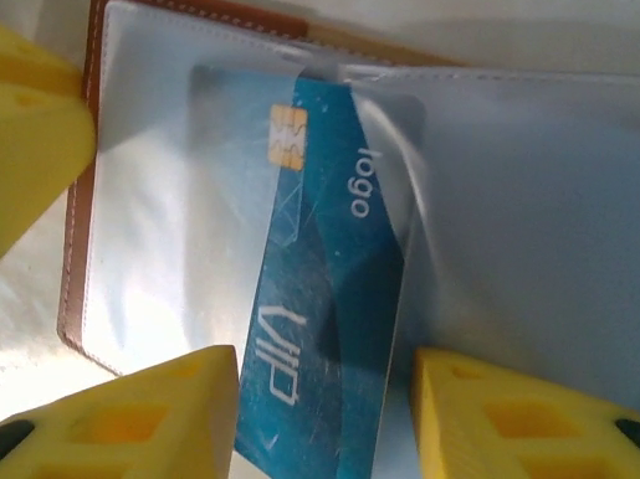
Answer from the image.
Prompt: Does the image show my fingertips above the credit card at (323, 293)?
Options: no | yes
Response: no

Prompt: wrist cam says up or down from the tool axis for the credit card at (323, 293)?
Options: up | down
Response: up

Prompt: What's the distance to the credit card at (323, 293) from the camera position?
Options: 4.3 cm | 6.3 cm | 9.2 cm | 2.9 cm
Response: 9.2 cm

